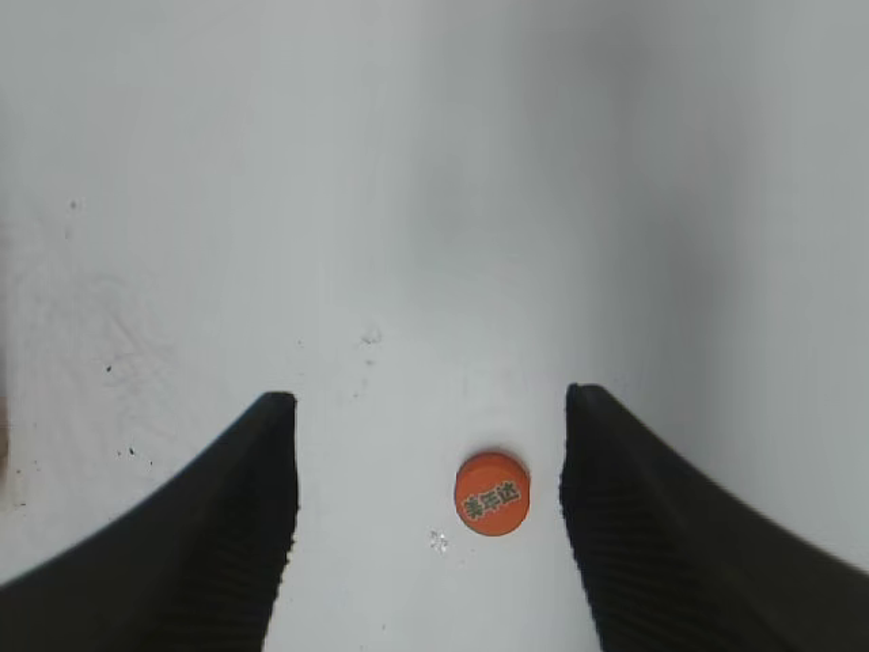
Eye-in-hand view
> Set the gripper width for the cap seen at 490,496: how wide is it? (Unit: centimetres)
about 2.9 centimetres
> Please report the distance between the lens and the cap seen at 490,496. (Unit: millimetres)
about 254 millimetres
